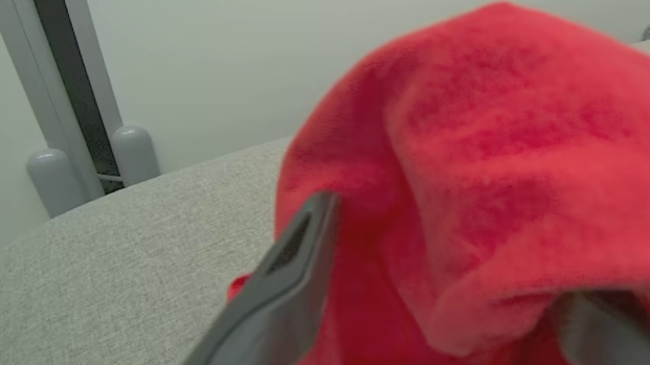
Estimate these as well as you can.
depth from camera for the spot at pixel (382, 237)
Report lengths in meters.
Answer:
0.113 m from the camera.
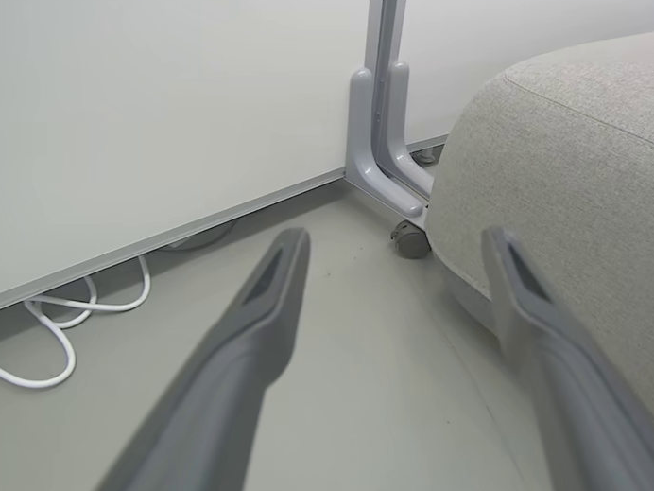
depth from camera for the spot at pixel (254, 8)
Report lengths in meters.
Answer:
0.525 m from the camera.
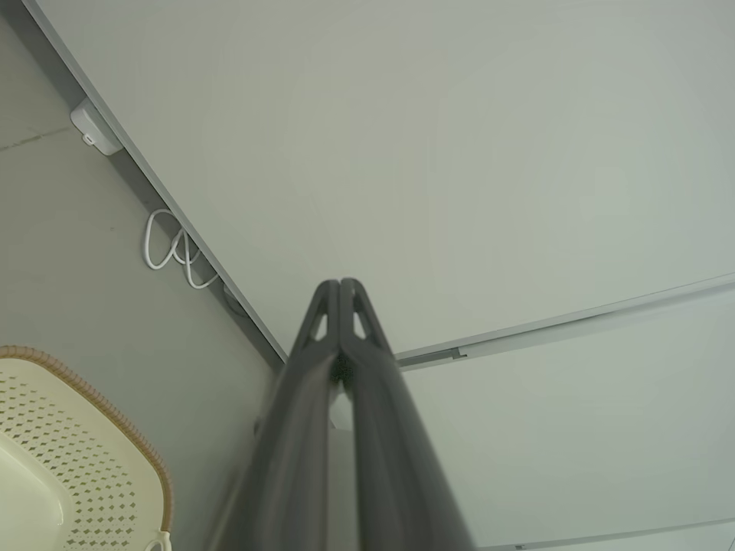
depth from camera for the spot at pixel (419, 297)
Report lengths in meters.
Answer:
0.838 m from the camera.
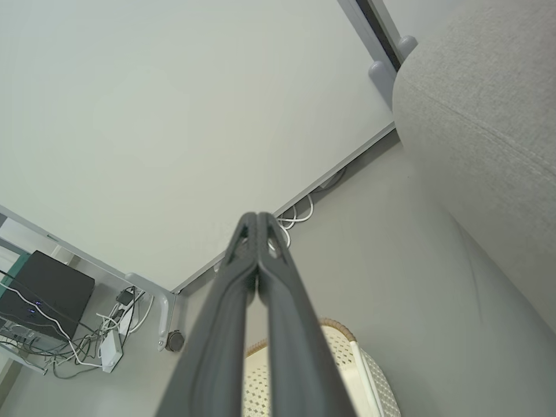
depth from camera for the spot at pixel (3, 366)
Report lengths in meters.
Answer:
1.938 m from the camera.
